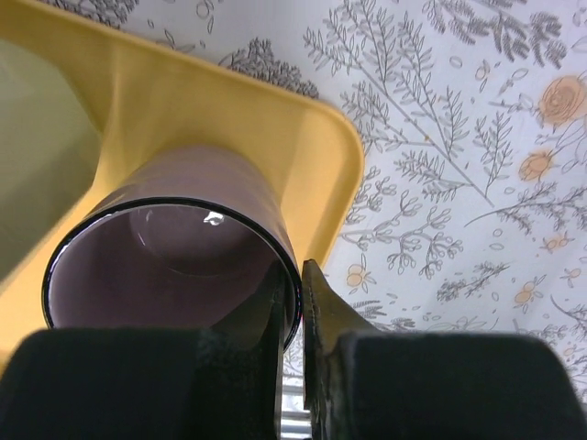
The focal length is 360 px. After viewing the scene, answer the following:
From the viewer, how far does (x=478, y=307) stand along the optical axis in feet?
0.89

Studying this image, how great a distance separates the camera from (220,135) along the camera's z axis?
0.608 ft

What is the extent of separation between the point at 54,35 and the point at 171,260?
0.12m

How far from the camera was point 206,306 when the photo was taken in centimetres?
18.1

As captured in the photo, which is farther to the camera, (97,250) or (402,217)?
(402,217)

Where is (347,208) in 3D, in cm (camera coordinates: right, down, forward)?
(2.9, -0.9, 20.4)

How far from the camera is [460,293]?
26.1 centimetres

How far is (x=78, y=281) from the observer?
0.13 metres

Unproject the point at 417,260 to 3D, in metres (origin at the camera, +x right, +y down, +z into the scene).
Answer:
(0.082, 0.025, 0.243)

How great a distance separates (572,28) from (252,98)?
173 mm

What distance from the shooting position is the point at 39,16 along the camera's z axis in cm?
15.2

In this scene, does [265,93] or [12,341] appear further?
[12,341]

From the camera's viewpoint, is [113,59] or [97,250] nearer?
[97,250]

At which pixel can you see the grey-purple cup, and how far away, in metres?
[170, 266], 0.191 metres

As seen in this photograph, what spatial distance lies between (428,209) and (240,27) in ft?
0.49

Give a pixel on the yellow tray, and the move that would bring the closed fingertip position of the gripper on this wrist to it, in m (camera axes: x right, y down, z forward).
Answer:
[212, 102], offset (-0.041, -0.079, 0.029)

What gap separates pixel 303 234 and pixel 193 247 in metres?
0.07

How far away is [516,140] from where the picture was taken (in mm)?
213

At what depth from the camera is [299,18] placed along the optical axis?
0.17 metres
